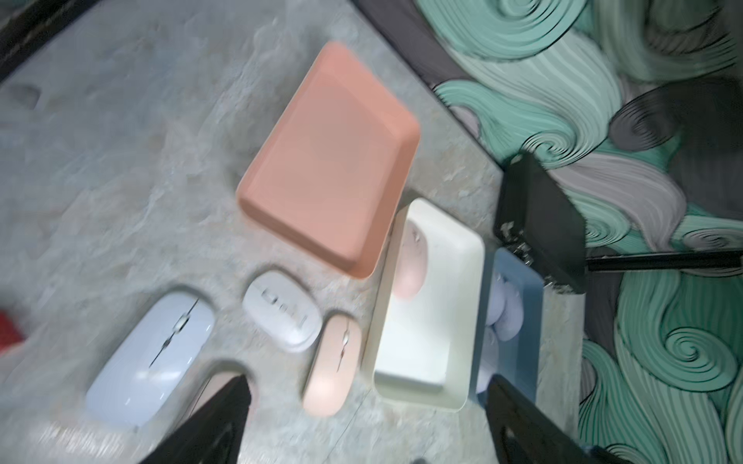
<question>If you guide a person facing the camera toward the bluish-white mouse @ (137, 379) by clock directions, with 12 straight ahead, is it closer to 9 o'clock or 3 o'clock?</question>
<answer>3 o'clock</answer>
<question>Would a sticker reading 'bigger of the pair' be misplaced if it went on the bluish-white mouse rather than the white tray @ (416, 364)?</question>
<answer>Yes</answer>
<question>Would shoving the bluish-white mouse leftward bring it closer to the middle of the picture?</question>
<answer>No</answer>
<question>Could a hand that only just wraps around the white tray @ (416, 364) manage to wrap around the bluish-white mouse?</question>
<answer>Yes</answer>
